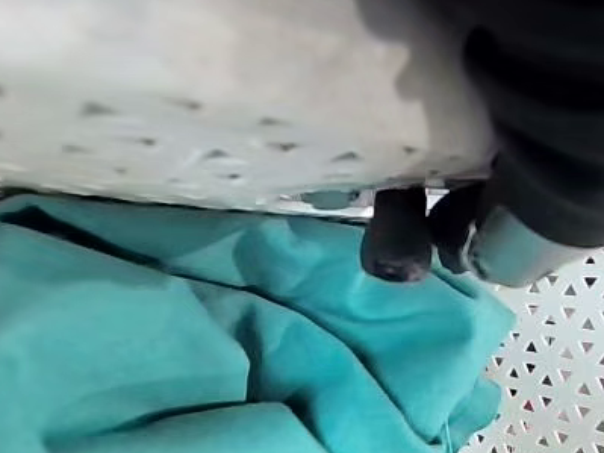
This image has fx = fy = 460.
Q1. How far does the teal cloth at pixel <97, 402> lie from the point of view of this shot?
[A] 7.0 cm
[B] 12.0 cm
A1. [B]

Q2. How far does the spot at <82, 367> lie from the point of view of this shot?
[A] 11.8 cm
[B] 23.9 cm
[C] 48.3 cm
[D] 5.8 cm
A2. [A]

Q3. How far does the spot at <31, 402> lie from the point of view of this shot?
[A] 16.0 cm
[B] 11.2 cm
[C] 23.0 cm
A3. [B]

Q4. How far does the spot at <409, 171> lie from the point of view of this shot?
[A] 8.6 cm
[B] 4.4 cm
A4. [A]

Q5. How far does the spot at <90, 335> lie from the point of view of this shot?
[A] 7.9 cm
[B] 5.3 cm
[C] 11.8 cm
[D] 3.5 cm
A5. [C]

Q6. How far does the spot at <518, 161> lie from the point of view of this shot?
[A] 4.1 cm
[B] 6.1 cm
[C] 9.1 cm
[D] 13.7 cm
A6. [B]

